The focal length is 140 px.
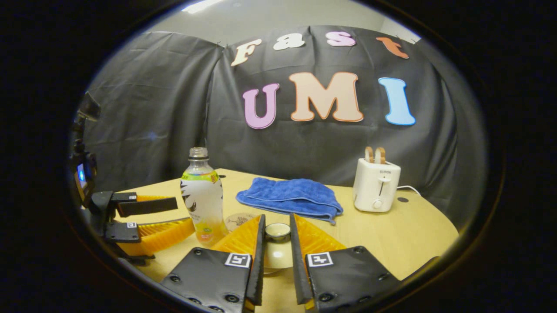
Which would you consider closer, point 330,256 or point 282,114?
point 330,256

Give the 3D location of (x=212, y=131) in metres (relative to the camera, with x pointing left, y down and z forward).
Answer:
(0.562, -0.265, 1.036)

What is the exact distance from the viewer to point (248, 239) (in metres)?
0.091

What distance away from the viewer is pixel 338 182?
67.7 centimetres

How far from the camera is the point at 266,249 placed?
9.8 centimetres

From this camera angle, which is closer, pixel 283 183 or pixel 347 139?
pixel 283 183

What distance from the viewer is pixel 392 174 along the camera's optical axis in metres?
0.297

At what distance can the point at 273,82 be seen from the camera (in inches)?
30.27

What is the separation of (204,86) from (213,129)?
1.652 ft

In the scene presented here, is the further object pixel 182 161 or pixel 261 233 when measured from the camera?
pixel 182 161

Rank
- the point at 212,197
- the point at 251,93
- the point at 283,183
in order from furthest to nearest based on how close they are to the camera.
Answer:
the point at 251,93 → the point at 283,183 → the point at 212,197

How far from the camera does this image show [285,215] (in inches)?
14.13

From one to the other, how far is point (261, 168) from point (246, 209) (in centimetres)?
49.1

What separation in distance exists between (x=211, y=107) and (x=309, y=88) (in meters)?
0.851

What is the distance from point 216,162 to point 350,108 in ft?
3.371

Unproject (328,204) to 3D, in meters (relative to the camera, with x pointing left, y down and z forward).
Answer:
(-0.137, 0.146, 0.363)

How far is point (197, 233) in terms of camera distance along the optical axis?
0.163m

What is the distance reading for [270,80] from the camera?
77.4 cm

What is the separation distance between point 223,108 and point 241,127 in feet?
0.950

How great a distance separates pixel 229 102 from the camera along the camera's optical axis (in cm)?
93.5

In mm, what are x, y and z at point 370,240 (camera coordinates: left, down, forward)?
(-206, 207, 217)

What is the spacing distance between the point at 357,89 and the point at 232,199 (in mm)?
823

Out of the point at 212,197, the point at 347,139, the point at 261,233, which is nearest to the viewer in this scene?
the point at 261,233
